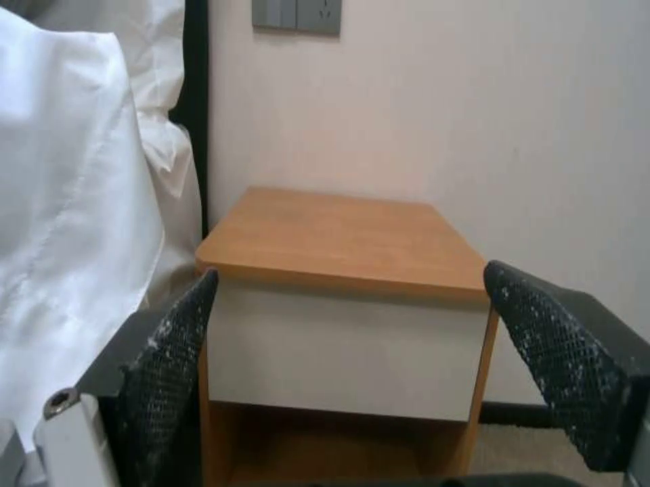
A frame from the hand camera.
Find the depth of the table at pixel (338, 236). Answer: 0.508 m
Find the depth of the spot at (575, 23). Answer: 0.654 m
Find the depth of the spot at (143, 76). Answer: 0.502 m
